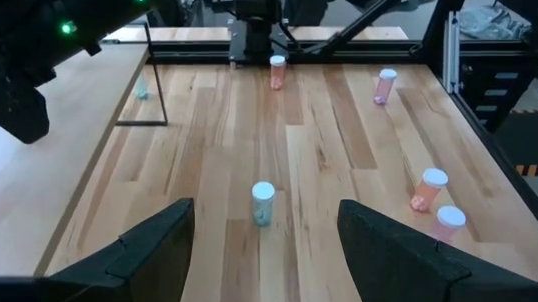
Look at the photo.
Along the line the hand is pointing, how far ahead of the fingertips does the pale green bottle at (262, 203) lie in m? Round it. Digits only.
0.24

